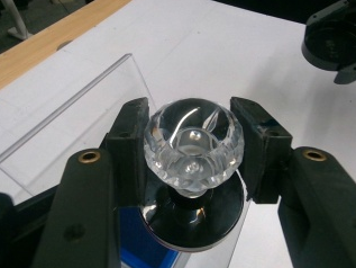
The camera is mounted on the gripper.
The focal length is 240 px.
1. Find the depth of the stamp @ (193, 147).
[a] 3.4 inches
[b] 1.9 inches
[a]
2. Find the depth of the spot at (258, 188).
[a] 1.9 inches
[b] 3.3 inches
[b]
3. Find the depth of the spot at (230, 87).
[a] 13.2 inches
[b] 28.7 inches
[a]
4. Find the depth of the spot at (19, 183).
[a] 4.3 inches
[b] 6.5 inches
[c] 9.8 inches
[b]
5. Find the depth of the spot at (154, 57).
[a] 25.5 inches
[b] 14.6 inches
[b]
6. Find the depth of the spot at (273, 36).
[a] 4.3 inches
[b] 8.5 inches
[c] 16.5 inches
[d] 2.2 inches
[c]
